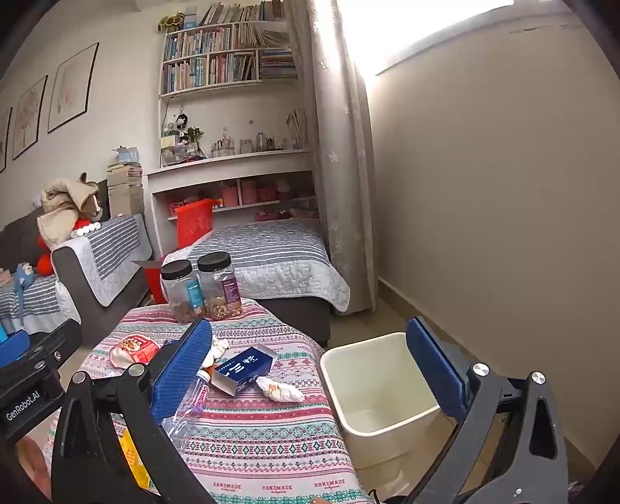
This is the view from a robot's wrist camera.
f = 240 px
How far away does point [161, 330] sit from the point where this was shot? Answer in centimetres. Leave out the unit.
Answer: 54.2
Tell me the depth offset from point [198, 335] to point [139, 167]. Answer in centimetres. Leave out the unit.
Answer: 111.2
Measure the straight-line distance from point [161, 330] to point [198, 335]. Answer in centimetres. Leave out the unit.
Answer: 60.0
Find out if point [119, 250] is farther than 50 cm from the camera
Answer: Yes.
